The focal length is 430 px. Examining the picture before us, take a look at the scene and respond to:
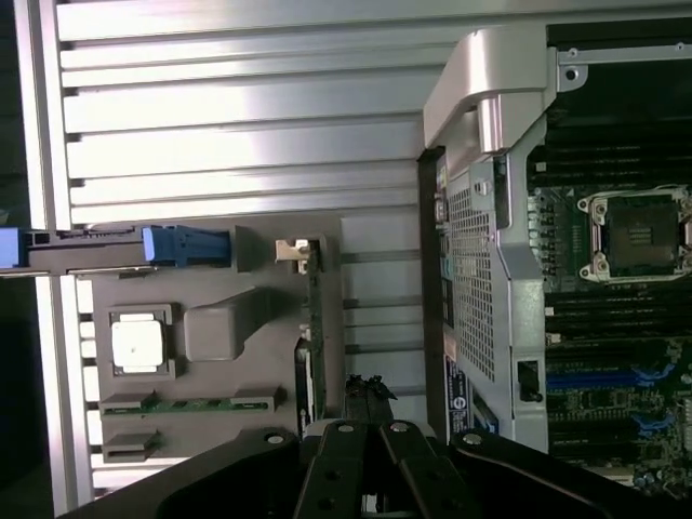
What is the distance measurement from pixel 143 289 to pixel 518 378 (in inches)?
12.08

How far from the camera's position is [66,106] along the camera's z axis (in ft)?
1.22

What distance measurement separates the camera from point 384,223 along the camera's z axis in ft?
1.21

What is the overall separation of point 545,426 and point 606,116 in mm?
249

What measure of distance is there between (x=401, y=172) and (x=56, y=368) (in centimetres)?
35.2

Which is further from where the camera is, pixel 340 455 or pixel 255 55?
pixel 255 55

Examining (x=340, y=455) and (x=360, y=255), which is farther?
(x=360, y=255)

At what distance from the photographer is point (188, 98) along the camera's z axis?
37.0cm

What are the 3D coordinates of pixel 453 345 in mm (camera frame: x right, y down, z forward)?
(82, 61, 322)

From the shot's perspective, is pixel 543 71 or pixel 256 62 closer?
pixel 543 71

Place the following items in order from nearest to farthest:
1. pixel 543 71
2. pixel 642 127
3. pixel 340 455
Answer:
pixel 340 455 < pixel 543 71 < pixel 642 127

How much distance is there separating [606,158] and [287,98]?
27.0 cm

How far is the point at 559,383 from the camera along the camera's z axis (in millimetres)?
352

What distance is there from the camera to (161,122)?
0.37 metres

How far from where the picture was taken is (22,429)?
122.1 centimetres

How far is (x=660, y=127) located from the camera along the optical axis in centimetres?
34.3

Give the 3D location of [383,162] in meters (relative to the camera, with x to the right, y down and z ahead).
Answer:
(0.033, -0.088, 0.368)

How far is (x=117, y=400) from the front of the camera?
352mm

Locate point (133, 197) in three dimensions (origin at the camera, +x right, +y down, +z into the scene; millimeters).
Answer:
(-187, -59, 374)

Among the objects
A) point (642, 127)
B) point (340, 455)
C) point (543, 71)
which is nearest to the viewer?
point (340, 455)

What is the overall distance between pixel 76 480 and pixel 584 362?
1.502ft

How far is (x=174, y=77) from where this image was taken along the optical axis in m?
0.37

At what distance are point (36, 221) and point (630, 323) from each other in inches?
20.38
